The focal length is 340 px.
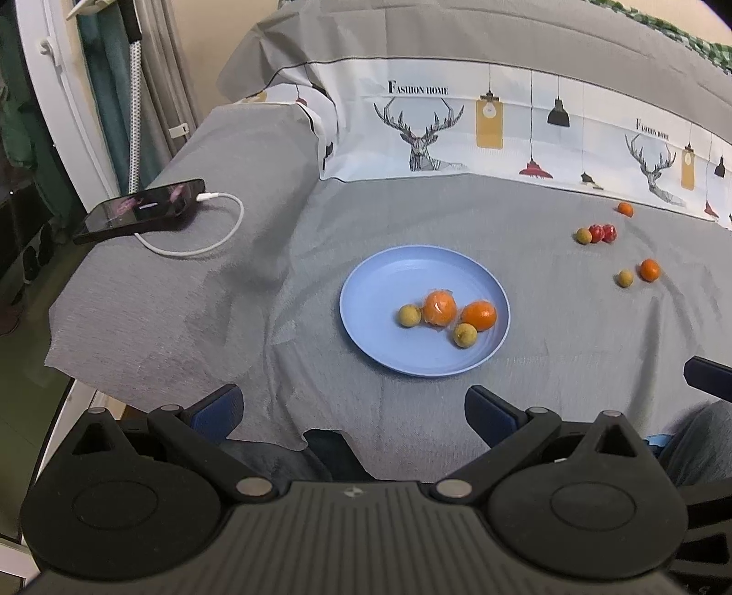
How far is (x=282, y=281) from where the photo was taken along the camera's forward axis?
0.434 m

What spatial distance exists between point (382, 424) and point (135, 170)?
0.717 metres

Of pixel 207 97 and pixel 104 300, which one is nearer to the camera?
pixel 104 300

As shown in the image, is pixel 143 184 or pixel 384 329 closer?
pixel 384 329

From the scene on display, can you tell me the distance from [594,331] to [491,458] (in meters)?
0.400

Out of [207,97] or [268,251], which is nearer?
[268,251]

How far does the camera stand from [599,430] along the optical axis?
7.3 cm

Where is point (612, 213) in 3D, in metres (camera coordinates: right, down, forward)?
(0.508, -0.184, 0.519)

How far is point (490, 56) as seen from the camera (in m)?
0.536

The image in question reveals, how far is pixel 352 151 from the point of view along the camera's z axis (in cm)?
67.6

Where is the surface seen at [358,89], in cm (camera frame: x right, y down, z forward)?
(0.3, -45.5, 61.5)

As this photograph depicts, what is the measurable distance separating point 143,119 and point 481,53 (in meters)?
0.830

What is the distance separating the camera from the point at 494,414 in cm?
11.0

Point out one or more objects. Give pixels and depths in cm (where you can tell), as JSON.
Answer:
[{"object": "blue plate", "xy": [389, 275], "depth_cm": 43.7}, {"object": "deer-print pillow strip", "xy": [458, 128], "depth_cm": 63.8}, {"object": "white charging cable", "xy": [205, 197]}, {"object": "small orange", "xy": [625, 209], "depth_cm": 50.1}, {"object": "black phone", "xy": [142, 208], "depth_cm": 29.4}, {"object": "yellow-brown fruit", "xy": [583, 236], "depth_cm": 46.3}]

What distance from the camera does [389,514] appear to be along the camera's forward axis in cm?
5.3

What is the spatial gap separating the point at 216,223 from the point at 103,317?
139mm

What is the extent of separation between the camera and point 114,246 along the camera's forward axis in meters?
0.271

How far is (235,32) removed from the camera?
0.694 metres
